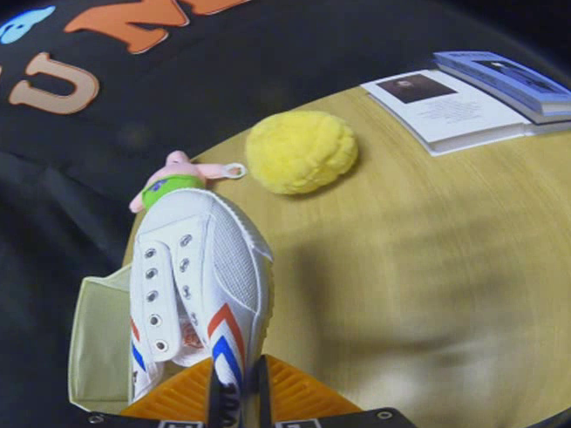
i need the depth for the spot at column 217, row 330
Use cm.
Roughly 10.6 centimeters.
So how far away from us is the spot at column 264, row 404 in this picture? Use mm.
It's roughly 81 millimeters from the lens.
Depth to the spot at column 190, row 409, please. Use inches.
Maybe 2.8 inches.
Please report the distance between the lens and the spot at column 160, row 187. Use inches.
About 18.0 inches.
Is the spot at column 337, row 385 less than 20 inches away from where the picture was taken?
yes
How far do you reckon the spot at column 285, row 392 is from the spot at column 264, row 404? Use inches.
Best guess: 0.5 inches.
